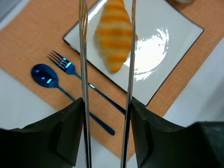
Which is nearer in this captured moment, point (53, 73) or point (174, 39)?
point (53, 73)

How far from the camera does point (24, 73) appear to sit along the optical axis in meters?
0.269

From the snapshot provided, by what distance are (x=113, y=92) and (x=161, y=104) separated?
4.29 inches

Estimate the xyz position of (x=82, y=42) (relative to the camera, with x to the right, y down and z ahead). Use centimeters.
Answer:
(-6.1, -8.2, 27.1)

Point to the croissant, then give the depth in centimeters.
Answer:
(115,35), 24.2 centimeters

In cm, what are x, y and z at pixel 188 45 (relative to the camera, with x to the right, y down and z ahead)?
(16.4, -8.5, 29.7)

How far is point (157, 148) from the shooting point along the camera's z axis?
60 millimetres

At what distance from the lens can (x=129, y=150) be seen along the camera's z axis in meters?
0.294

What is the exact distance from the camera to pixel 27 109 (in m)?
0.276

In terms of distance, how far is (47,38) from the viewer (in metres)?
0.273

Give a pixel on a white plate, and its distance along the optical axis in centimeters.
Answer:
(164, 42), 29.3 centimeters

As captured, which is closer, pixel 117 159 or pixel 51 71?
pixel 51 71

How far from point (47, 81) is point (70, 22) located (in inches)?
5.03

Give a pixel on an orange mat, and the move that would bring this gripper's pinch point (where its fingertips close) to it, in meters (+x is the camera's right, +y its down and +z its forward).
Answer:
(35, 38), offset (-0.148, -0.108, 0.121)

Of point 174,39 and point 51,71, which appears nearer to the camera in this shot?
point 51,71

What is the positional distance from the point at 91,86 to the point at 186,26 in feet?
0.802

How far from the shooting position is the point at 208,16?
0.311 metres

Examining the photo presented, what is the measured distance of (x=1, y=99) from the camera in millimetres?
271

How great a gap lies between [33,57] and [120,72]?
0.176 meters

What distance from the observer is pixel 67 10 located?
0.900 ft
